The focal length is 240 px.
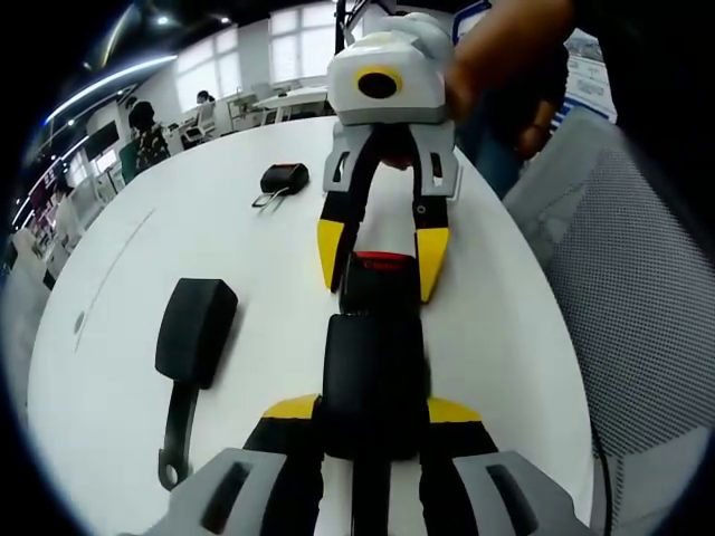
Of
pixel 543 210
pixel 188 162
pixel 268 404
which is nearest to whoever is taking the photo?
pixel 268 404

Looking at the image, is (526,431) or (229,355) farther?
(229,355)

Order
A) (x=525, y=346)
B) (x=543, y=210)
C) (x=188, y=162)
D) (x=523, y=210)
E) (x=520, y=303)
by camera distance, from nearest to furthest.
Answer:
(x=525, y=346), (x=520, y=303), (x=543, y=210), (x=523, y=210), (x=188, y=162)

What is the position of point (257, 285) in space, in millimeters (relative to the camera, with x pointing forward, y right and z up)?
(172, -89, 2)

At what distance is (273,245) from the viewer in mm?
200

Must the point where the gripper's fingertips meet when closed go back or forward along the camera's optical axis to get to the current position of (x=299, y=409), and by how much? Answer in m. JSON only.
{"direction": "back", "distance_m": 0.027}

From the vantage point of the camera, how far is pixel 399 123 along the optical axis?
0.142 m

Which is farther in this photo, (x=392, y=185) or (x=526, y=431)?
(x=392, y=185)

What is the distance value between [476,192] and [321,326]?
25.0 centimetres

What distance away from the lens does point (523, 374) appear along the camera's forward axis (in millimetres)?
127

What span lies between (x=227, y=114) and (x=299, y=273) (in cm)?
467.0

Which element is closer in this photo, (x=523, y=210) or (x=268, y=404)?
(x=268, y=404)

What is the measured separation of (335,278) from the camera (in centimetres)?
16.5

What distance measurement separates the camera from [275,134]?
456 mm

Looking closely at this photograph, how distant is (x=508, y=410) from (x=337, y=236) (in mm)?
160

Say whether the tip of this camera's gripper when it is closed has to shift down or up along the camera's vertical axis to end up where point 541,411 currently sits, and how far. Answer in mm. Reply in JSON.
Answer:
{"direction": "down", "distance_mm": 23}

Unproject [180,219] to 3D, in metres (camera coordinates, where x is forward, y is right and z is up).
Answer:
(0.244, -0.269, 0.097)

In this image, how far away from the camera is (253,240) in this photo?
206 millimetres

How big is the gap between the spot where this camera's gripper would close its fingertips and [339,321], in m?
0.046

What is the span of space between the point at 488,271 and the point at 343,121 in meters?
0.168

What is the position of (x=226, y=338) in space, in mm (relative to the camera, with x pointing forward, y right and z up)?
(141, -101, -36)

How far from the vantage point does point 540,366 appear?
0.129 m

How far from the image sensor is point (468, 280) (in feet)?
0.576

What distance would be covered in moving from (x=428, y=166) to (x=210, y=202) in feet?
0.957

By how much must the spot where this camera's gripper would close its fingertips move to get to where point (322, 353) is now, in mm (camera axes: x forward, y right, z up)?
(25, -33, 18)

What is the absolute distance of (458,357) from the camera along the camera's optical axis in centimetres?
13.8

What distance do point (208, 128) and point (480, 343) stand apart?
168.84 inches
